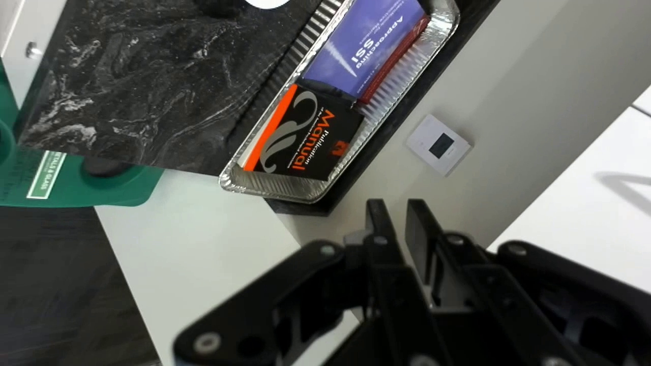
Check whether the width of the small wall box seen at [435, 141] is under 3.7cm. no
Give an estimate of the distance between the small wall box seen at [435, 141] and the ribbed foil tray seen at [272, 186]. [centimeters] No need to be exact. 36
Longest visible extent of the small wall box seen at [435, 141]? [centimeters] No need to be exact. 12
